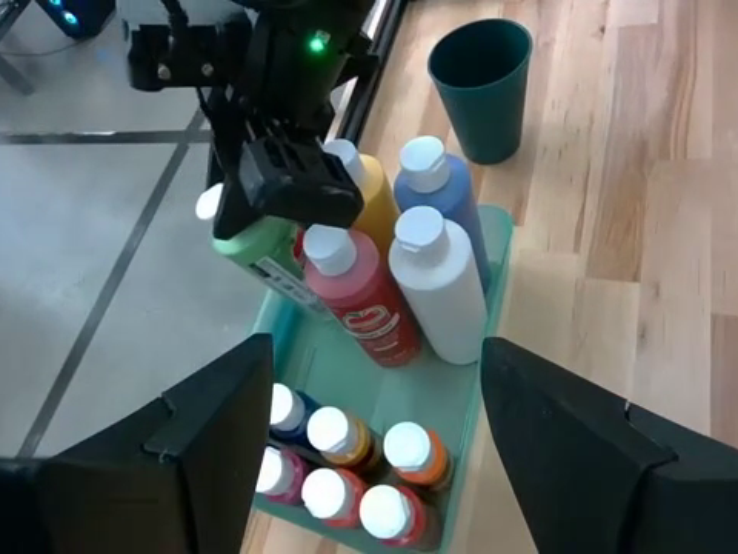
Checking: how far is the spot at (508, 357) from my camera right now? Approximately 95mm.
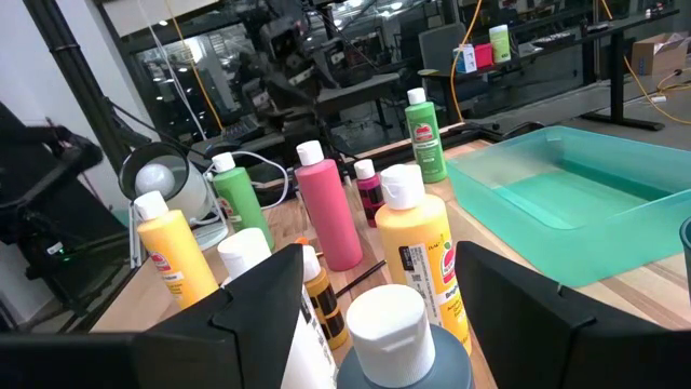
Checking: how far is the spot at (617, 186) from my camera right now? Approximately 431mm.
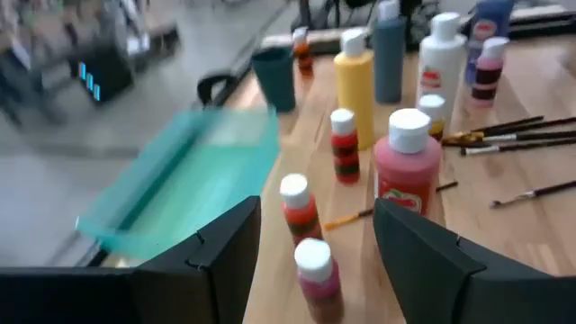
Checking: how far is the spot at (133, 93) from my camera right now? Approximately 3139mm.
